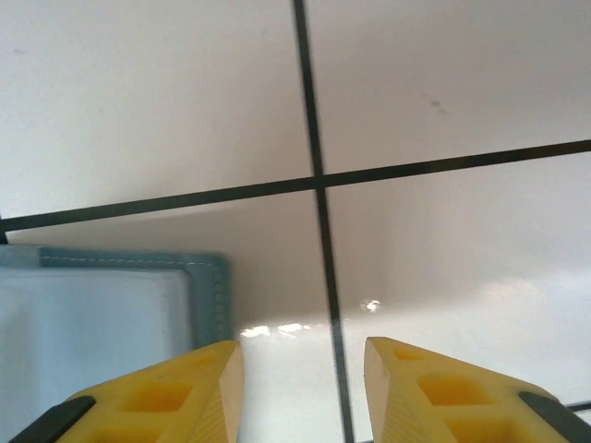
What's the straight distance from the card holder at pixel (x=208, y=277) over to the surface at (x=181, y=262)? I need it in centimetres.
roughly 1.0 centimetres
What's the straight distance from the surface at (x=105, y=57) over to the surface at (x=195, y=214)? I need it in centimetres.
roughly 5.2 centimetres
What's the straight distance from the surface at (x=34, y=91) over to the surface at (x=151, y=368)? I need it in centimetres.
roughly 8.7 centimetres
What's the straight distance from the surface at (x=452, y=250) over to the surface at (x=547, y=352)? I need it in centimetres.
roughly 5.7 centimetres
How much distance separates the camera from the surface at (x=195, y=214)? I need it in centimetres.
roughly 11.5 centimetres
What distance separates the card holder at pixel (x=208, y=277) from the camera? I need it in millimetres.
roughly 118 millimetres
